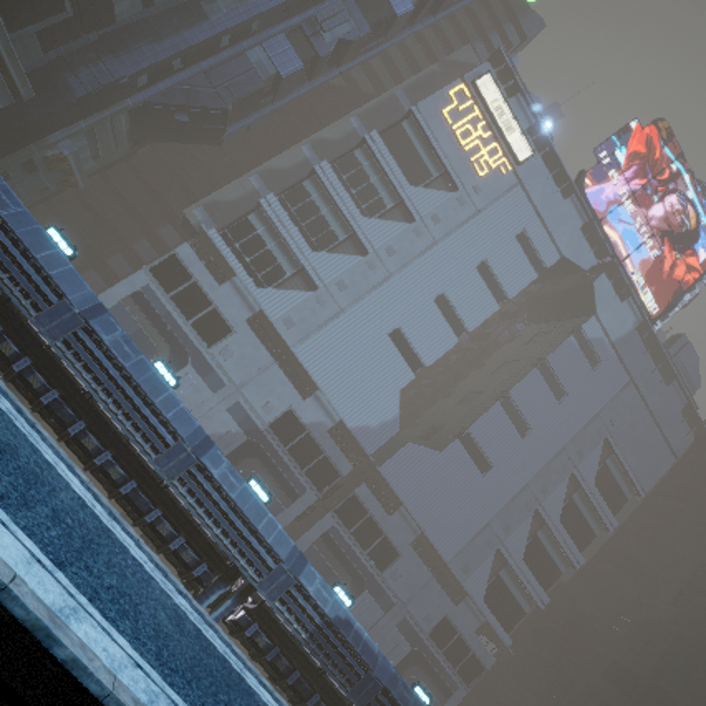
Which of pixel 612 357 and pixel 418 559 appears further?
pixel 612 357

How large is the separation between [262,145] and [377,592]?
4926cm

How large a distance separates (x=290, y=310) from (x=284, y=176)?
13.2 meters

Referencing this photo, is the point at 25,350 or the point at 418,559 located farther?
the point at 418,559

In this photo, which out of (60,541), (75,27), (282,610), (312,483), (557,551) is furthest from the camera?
(557,551)

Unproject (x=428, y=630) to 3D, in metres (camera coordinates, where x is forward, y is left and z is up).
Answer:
(49.43, -7.36, -26.92)

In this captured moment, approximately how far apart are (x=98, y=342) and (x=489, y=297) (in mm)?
42267

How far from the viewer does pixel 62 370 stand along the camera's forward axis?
1832 cm

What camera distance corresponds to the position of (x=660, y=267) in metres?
61.7

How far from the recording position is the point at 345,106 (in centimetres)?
6586

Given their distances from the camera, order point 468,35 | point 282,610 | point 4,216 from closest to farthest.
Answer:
1. point 4,216
2. point 282,610
3. point 468,35

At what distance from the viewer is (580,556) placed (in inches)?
2194

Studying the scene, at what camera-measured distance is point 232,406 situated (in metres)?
44.9

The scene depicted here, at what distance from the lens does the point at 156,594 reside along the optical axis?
302 inches

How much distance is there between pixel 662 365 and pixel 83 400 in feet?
209

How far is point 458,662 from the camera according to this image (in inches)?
1988

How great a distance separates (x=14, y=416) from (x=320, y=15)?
148 ft

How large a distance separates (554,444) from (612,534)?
16.3 meters

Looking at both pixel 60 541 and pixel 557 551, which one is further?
pixel 557 551

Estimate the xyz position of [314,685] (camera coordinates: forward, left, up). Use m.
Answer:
(20.98, 1.56, -13.60)

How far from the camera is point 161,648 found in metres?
6.23

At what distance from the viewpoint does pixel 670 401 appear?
61228 millimetres

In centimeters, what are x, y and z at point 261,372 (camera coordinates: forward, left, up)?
(4569, 773, -177)
